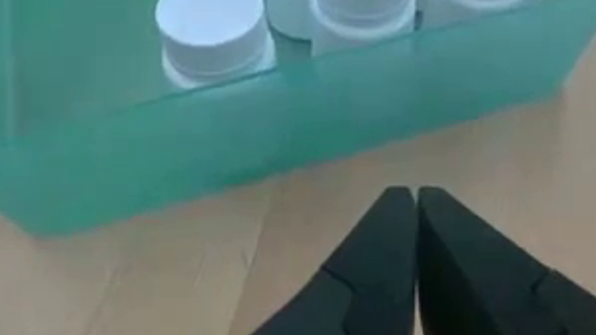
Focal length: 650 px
Measured in 3D, the distance from the spot at <549, 306> to the spot at <423, 114> is 0.191 m.
A straight line from the spot at <72, 328> to the spot at <98, 14> would be 0.155 m long.
The spot at <423, 114> is at a depth of 0.255 m.
In this image, the depth of the spot at <196, 104> is roughly 0.206 m.
